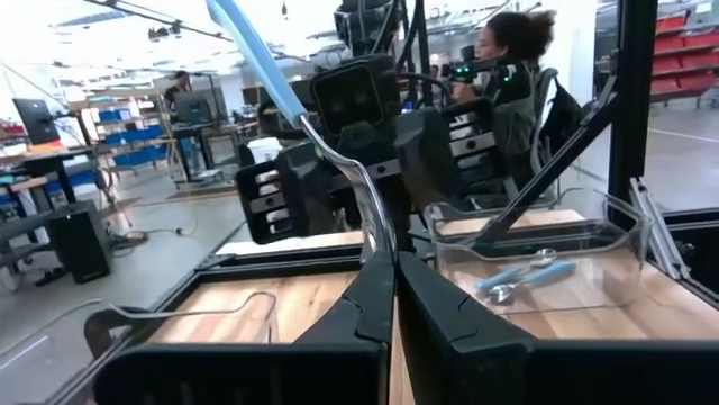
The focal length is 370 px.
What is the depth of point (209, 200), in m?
4.795
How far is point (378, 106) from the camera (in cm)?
26.6
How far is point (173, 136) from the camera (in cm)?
502.1
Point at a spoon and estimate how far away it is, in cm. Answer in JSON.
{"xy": [500, 296], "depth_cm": 46.3}
